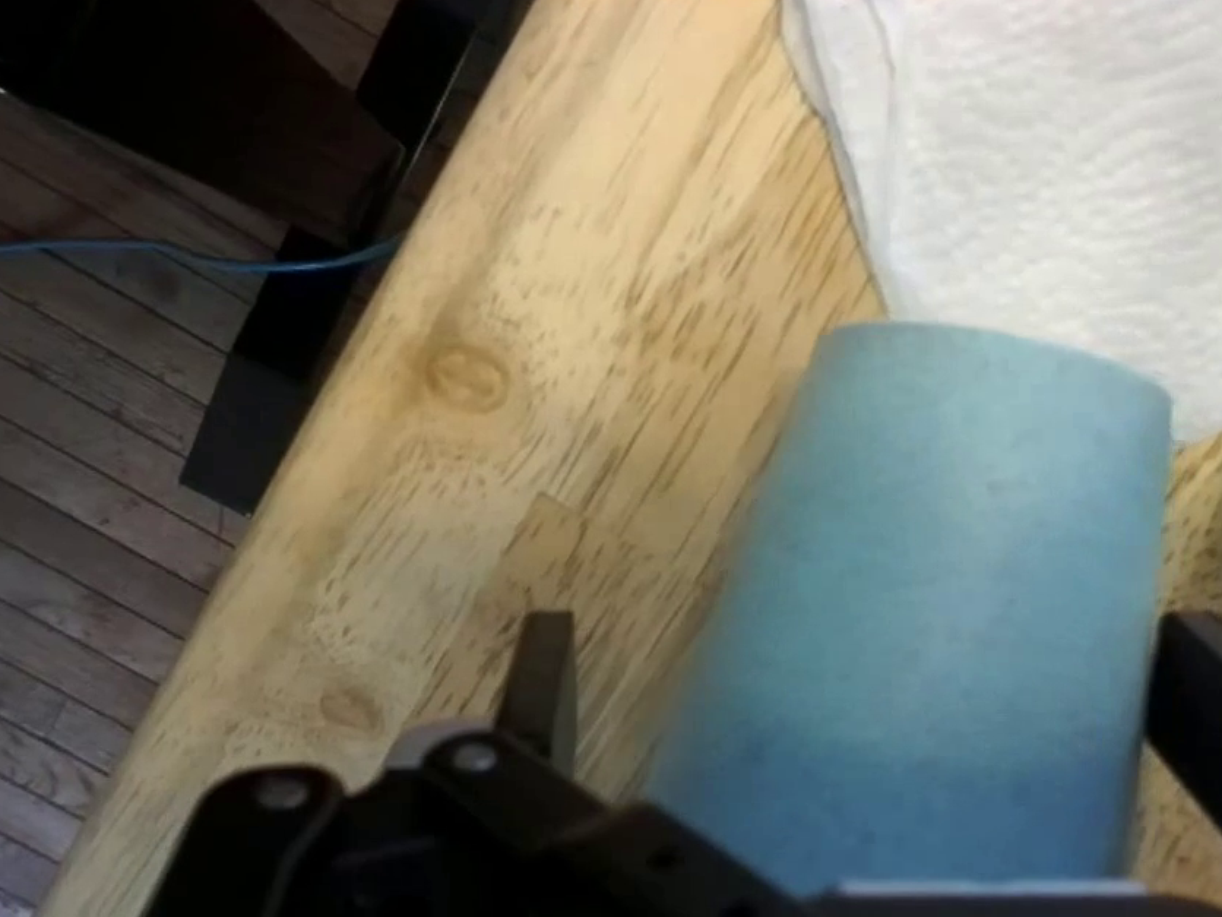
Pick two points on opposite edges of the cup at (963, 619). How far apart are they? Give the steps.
True span ≈ 6.2 cm
Opposite edges: (720, 595), (1151, 638)
Span in the image = √((1151 − 720)² + (638 − 595)²) = 433 px
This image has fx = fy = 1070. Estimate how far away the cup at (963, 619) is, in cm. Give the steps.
Depth = focal length × true span ÷ span in the image = 1070 × 6.2 ÷ 433 = 15.3 cm
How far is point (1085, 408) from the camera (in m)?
0.15
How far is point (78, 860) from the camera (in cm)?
20.8
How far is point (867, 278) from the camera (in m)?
0.20
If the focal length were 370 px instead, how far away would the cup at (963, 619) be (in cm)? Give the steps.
Depth = focal length × true span ÷ span in the image = 370 × 6.2 ÷ 433 = 5.3 cm
